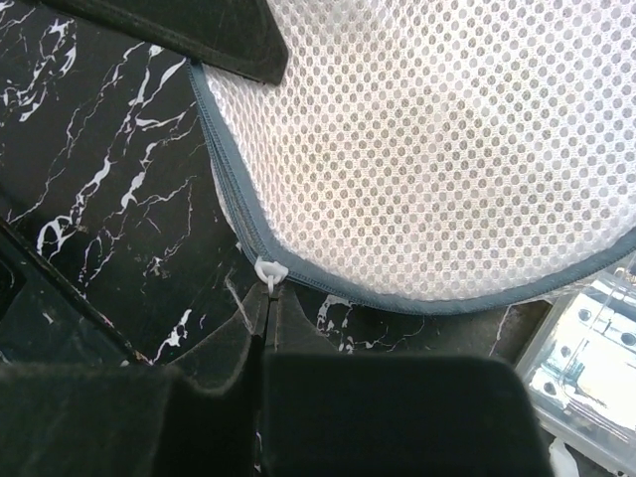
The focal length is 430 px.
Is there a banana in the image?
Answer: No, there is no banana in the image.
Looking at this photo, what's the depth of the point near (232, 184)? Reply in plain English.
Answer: Close to 0.138 metres.
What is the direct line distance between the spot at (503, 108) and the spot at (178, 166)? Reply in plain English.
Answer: 0.229 metres
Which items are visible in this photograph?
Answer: The view contains a white mesh item with grey-blue trim and a zipper, a black surface with white veining, a clear plastic object, and dark gripper parts.
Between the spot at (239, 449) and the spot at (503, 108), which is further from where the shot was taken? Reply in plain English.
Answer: I think the spot at (503, 108).
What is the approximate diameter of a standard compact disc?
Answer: About 12 centimetres
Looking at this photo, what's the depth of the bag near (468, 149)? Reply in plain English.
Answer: That's 0.133 metres.
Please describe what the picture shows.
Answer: A dark gripper is positioned at the white pull of a zippered mesh item that lies on a black, marble-patterned surface, with a clear plastic object at the right.
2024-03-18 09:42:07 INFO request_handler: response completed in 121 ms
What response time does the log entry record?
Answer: The log entry records a response time of 121 ms.
